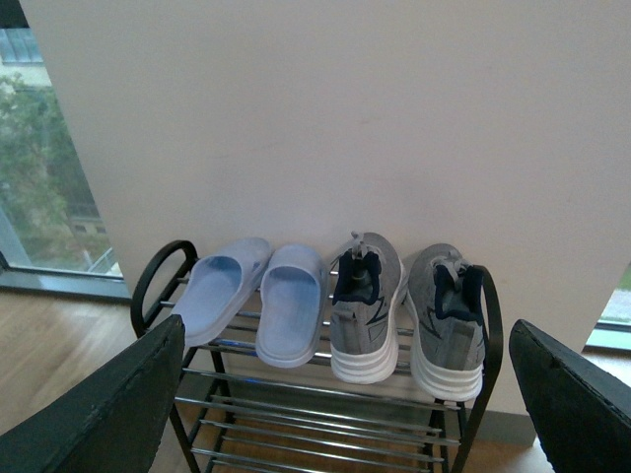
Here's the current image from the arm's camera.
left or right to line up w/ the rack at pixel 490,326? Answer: right
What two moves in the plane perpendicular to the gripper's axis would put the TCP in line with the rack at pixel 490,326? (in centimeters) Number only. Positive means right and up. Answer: (19.4, -24.4)
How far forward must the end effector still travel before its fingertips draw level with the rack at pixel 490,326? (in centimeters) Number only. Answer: 26.9
